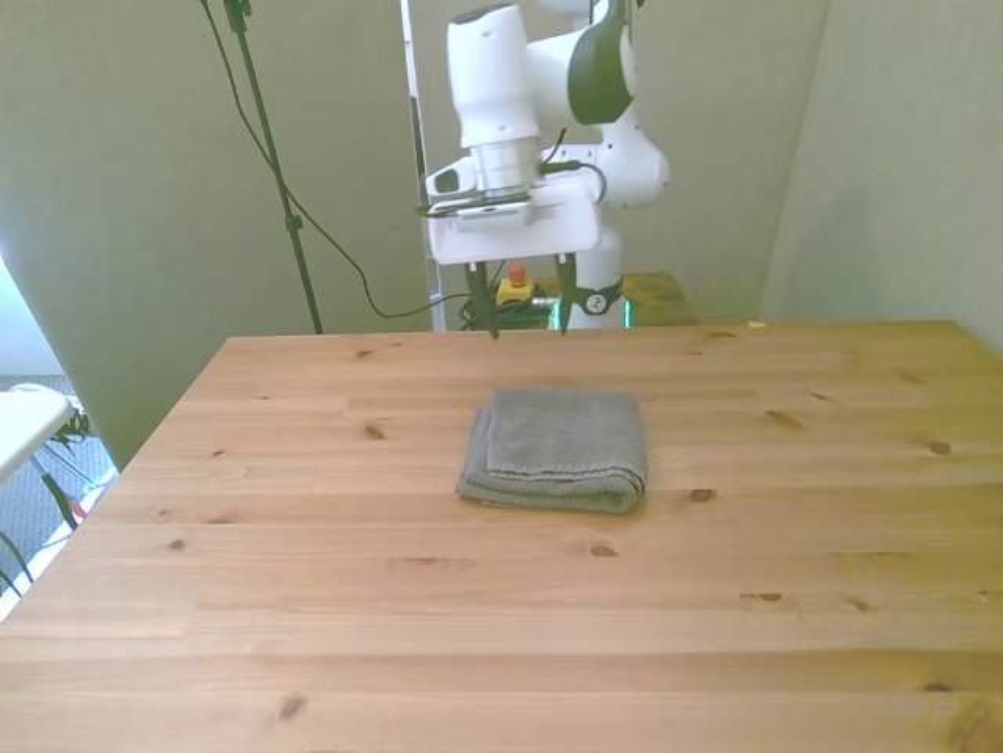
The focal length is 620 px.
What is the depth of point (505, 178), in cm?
65.0
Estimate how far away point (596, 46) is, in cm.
63.7
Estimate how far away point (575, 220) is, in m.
0.66
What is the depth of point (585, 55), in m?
0.64
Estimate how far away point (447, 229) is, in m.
0.72
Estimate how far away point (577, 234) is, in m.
0.67
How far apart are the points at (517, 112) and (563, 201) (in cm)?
10.1
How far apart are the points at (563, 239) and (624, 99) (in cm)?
16.2
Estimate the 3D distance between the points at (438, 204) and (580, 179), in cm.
16.1
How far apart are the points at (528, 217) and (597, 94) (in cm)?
14.3
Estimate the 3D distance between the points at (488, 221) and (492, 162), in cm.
7.4
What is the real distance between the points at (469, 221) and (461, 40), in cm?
18.2
